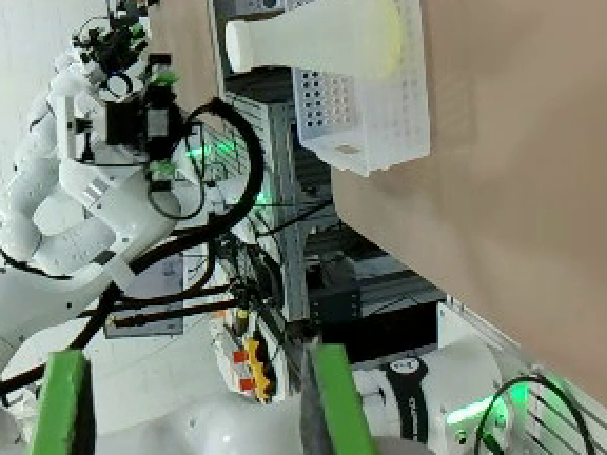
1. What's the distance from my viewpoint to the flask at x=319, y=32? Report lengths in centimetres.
84.9cm
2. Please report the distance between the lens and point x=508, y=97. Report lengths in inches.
23.9in
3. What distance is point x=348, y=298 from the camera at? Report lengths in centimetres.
211.0cm
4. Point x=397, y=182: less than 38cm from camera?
No
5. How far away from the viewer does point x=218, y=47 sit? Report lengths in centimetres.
167.7cm
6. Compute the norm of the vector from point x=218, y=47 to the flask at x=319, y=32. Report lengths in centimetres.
87.3cm
